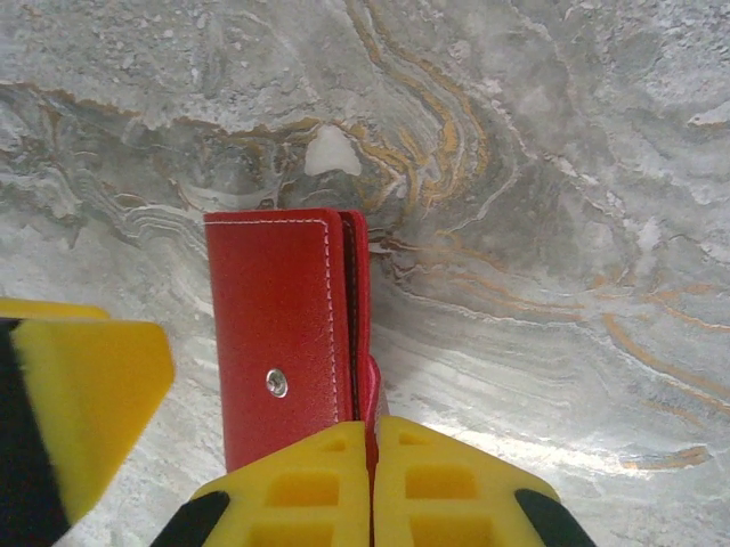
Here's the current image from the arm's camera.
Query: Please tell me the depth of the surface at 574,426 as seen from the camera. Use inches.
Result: 6
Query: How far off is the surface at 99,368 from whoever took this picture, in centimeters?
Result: 8
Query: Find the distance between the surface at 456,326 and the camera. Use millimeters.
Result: 154
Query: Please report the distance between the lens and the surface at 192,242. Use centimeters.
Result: 18
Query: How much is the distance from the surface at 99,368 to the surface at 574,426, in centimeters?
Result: 14
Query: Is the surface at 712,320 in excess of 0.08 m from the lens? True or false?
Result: true
